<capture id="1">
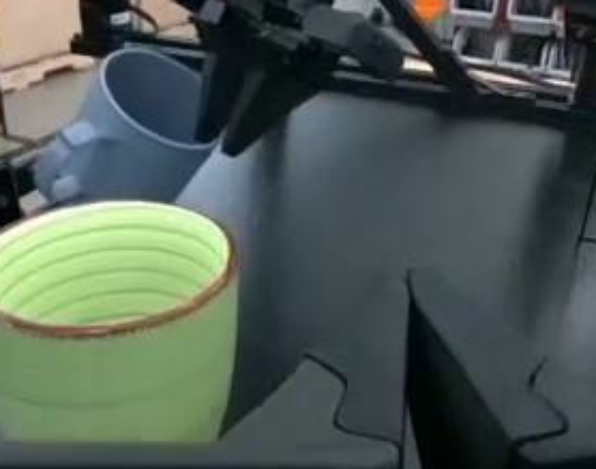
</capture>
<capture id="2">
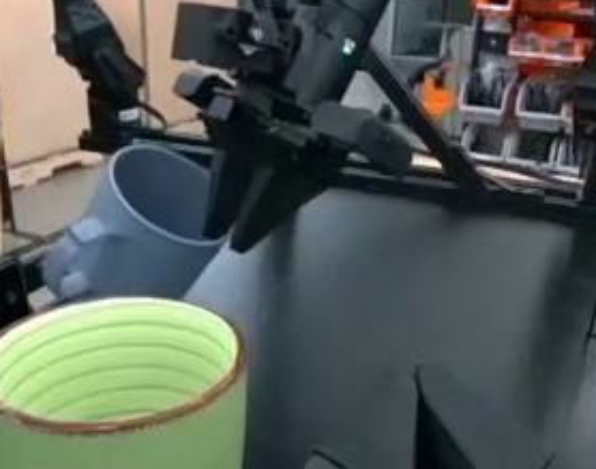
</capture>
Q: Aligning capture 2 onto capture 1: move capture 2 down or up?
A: Up.
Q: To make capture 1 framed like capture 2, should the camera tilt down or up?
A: Up.
